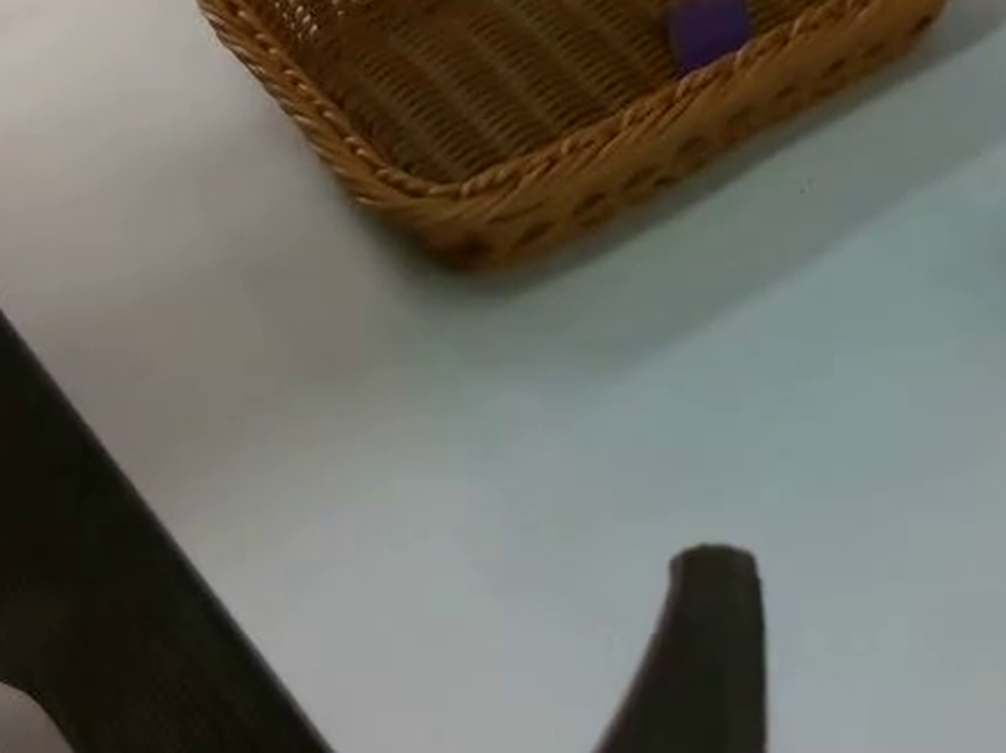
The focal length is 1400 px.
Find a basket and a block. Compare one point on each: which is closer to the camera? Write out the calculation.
Basket: at (584, 196), depth ≈ 49.6 cm
Block: at (713, 28), depth ≈ 55.4 cm
Comparison: 49.6 < 55.4
Closer: basket
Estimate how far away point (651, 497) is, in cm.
45.3
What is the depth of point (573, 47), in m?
0.59
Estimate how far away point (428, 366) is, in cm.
49.1
